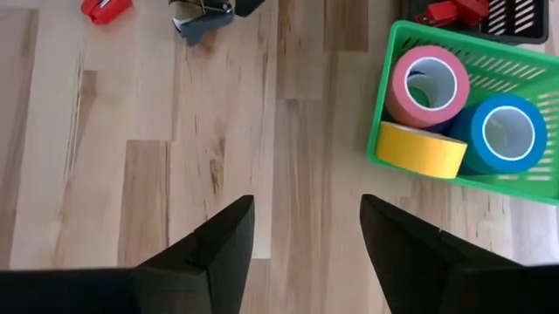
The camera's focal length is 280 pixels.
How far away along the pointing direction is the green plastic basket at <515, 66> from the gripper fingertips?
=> About 5.6 inches.
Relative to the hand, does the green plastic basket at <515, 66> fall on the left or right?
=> Right, I think.
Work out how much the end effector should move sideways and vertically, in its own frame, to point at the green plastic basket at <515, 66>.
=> It's 6.9 inches to the right and 1.8 inches up.
